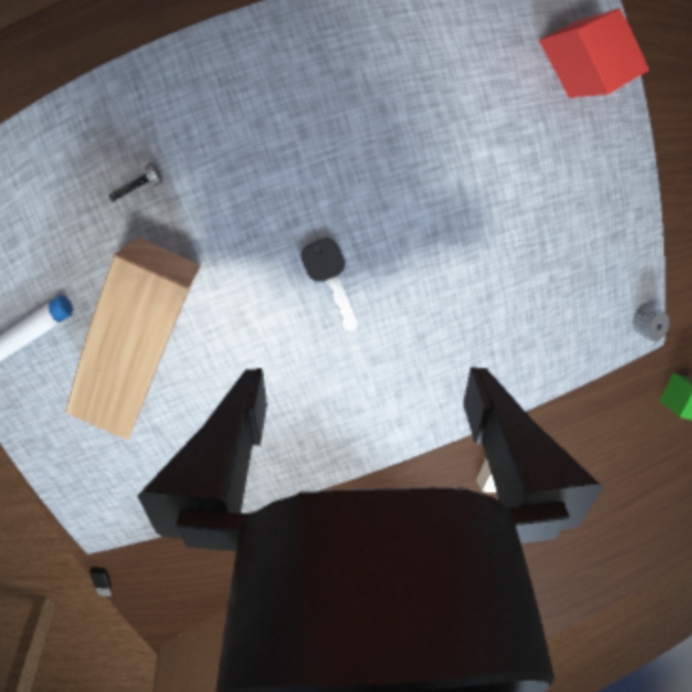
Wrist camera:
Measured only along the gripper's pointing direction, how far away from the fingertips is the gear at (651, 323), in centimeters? 11.3 centimeters
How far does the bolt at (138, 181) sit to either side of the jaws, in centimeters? left: 10.9 centimeters
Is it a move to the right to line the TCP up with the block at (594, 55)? yep
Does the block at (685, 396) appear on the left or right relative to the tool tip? right
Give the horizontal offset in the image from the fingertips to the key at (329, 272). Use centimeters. left: 1.4 centimeters
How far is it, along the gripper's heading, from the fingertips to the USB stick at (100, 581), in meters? 0.022 meters
